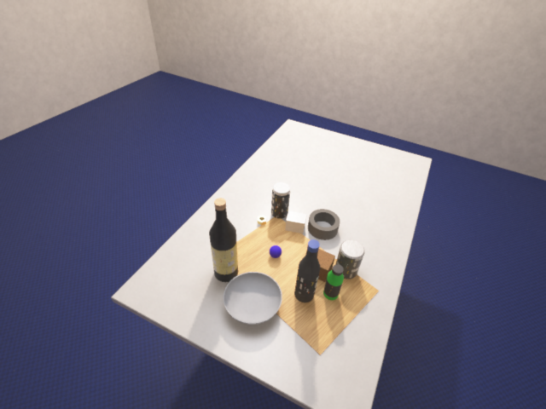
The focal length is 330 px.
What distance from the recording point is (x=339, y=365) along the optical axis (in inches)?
33.54

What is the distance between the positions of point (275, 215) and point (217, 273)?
33.0cm

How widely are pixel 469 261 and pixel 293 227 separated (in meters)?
1.511

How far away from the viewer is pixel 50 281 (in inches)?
72.81

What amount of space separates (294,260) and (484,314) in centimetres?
136.9

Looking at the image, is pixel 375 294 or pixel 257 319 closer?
pixel 257 319

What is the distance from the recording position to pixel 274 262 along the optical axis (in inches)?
42.59

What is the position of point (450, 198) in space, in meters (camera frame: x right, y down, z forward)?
(1.366, -0.043, 2.535)

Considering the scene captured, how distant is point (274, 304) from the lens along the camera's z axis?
0.952 meters

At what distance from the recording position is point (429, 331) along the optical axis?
172.4cm

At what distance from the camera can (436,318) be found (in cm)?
178.4

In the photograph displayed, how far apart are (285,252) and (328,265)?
169 millimetres

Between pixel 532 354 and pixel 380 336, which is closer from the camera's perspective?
pixel 380 336

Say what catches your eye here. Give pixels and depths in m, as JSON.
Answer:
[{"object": "jar", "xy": [280, 200], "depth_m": 1.166}, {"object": "bottle", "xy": [223, 244], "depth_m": 0.899}]

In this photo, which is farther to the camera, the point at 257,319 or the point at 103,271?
the point at 103,271

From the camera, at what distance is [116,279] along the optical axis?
1.880 metres

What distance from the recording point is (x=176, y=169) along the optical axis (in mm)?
2665

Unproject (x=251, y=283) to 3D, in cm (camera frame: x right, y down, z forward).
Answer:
(-6.6, 24.0, 100.2)
